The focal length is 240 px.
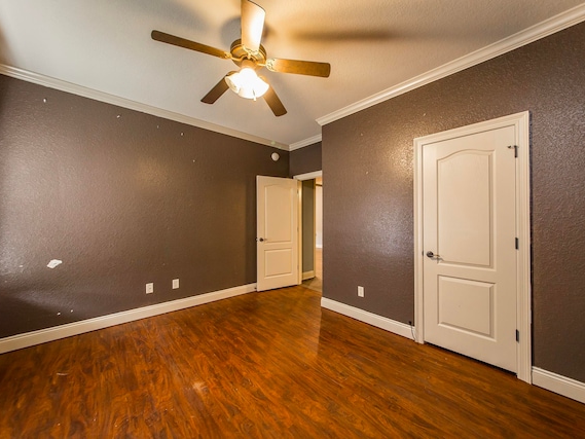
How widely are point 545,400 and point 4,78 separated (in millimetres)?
5261

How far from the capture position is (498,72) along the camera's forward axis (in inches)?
75.9

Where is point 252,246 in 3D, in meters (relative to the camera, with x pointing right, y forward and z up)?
(-0.68, 4.22, -0.46)

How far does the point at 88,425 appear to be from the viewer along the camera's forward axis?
61.2 inches

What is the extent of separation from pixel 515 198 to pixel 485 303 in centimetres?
91

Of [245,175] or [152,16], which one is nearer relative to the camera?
[152,16]

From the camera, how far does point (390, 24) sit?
5.70ft

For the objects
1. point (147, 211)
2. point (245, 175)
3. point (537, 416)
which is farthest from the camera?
point (245, 175)

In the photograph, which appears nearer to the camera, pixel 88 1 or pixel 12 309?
pixel 88 1

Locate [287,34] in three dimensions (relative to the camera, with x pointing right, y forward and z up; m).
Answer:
(-0.03, 1.87, 1.44)

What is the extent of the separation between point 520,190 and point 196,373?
9.76 ft

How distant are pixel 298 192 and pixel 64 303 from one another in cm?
347

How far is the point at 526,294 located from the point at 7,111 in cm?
486

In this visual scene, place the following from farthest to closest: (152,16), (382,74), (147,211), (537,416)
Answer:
(147,211) → (382,74) → (152,16) → (537,416)

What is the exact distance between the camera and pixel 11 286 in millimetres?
2465

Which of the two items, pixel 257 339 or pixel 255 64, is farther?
pixel 257 339

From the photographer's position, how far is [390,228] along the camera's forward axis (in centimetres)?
266

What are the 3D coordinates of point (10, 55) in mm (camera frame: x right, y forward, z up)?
(-2450, 2240, 1438)

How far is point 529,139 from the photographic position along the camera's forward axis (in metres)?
1.74

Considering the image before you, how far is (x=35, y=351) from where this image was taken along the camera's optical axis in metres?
2.45

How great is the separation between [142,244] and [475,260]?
12.2 feet

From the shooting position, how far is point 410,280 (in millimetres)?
2467

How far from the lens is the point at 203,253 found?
3692 millimetres
